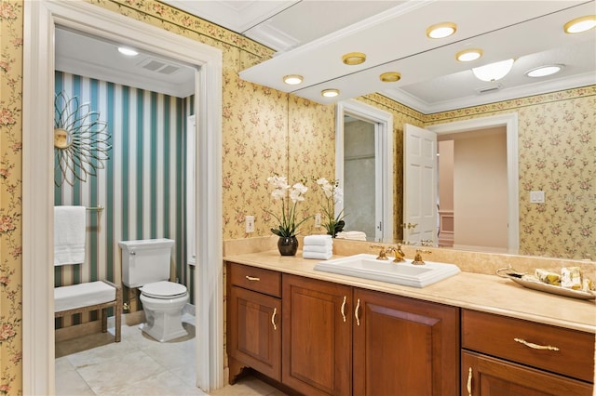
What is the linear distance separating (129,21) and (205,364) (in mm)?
2069

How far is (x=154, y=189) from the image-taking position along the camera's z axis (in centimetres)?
370

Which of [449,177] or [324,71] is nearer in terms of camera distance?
[449,177]

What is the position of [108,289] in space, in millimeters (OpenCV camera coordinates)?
(-1640, 794, 3027)

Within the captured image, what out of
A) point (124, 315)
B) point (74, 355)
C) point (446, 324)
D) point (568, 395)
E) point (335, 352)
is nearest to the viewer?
point (568, 395)

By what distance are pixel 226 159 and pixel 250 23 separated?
0.94m

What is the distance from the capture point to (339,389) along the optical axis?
5.57 ft

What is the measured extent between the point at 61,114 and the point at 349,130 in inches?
101

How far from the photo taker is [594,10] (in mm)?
1447

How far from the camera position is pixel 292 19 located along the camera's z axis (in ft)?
7.52

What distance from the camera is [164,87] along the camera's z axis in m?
3.68

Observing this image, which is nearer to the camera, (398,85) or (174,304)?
(398,85)

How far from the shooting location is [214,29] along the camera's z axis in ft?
7.48

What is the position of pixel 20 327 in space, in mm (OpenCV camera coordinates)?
(-1242, 583, 1568)

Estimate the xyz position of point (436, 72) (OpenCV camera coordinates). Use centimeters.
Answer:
(79, -71, 199)

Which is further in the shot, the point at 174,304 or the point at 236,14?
the point at 174,304

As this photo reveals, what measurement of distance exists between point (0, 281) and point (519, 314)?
2.06m

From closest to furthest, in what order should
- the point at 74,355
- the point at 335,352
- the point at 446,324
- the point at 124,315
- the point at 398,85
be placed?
the point at 446,324
the point at 335,352
the point at 398,85
the point at 74,355
the point at 124,315

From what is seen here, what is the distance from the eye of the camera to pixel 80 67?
10.2 ft

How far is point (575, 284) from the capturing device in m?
1.38

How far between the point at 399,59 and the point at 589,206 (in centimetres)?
117

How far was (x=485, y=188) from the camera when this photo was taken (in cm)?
171

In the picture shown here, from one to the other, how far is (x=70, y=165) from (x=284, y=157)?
1981 millimetres
